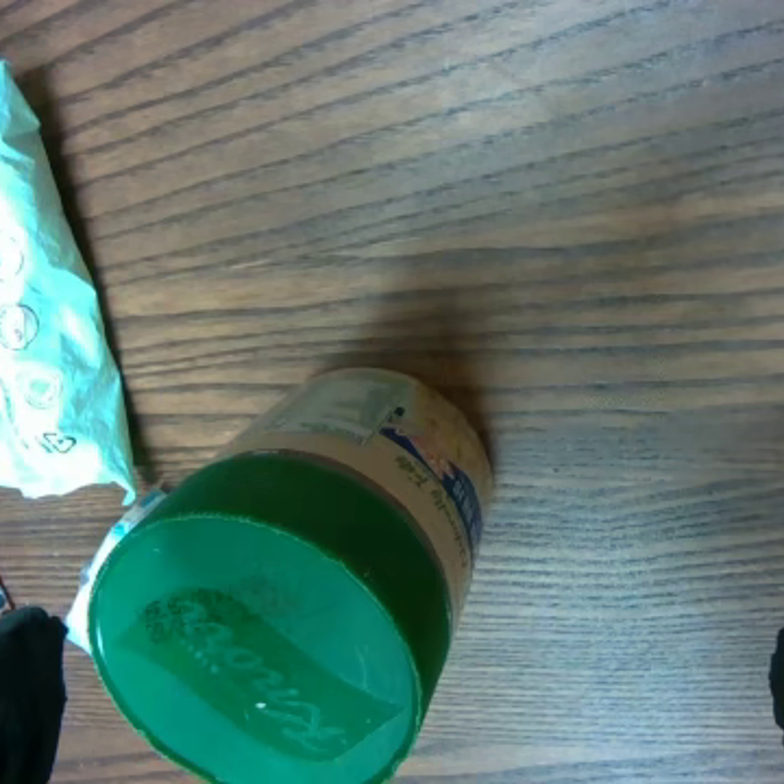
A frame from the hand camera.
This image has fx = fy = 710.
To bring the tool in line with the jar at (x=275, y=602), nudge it left.
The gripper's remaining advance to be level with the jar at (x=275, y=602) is 23 mm.
